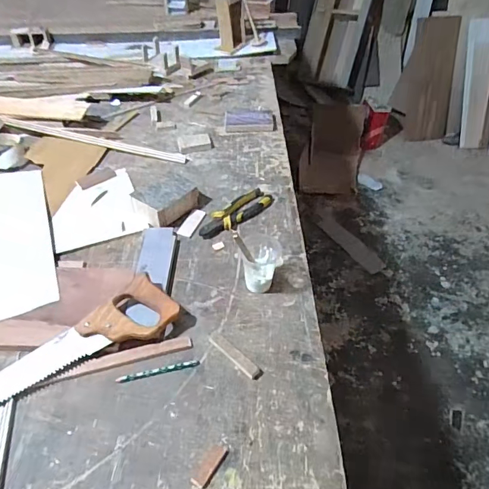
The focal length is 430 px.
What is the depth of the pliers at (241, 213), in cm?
90.3
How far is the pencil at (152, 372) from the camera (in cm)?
66.2
